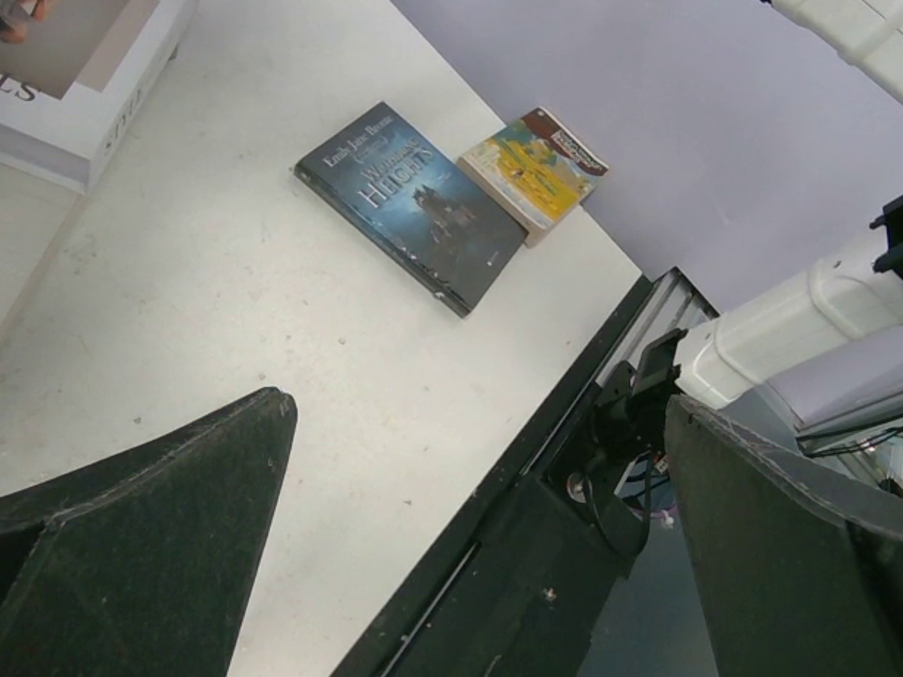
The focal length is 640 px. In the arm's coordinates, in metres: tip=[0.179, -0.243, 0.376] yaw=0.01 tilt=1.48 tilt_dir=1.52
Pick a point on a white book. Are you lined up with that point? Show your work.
White book: at (32, 98)
Spot straight below the gripper: (191, 615)
Gap right in the picture ≈ -0.184 m
Gap up in the picture ≈ 0.271 m
Picture right, in the arm's axes = (cos(yaw), sin(yaw)) = (cos(0.01), sin(0.01)) = (1.000, 0.010)
Picture up, in the arm's axes = (-sin(yaw), cos(yaw)) = (-0.010, 1.000)
Move = gap right · picture right + gap up · picture up = -0.184 · (1.000, 0.010) + 0.271 · (-0.010, 1.000) = (-0.187, 0.269) m
Target = tip + move = (0.179, -0.243) + (-0.187, 0.269) = (-0.008, 0.026) m
Distance to move = √((-0.187)² + 0.269²) = 0.328 m
Lined up (within 0.02 m)? 0.328 ≥ 0.02, so no
